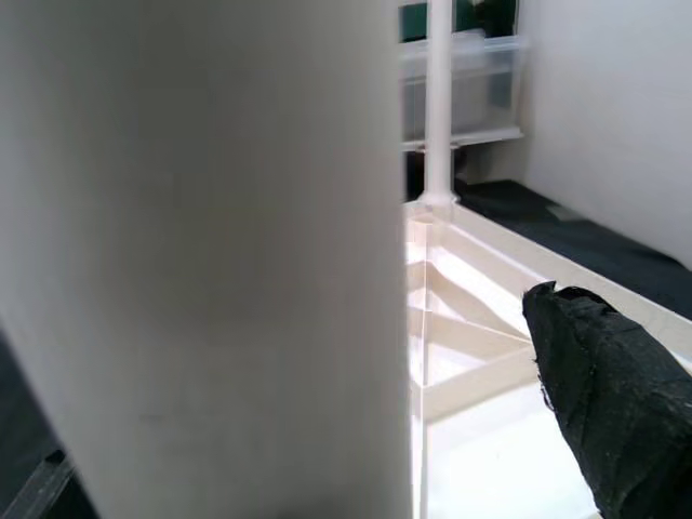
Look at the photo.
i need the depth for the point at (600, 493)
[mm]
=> 67 mm or so.
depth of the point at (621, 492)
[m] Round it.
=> Depth: 0.06 m.
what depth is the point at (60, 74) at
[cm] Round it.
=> Approximately 4 cm.
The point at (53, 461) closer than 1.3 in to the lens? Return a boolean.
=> false
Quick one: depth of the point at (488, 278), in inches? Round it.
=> About 17 in from the camera.
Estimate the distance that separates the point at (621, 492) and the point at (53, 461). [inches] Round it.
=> About 3 in apart.
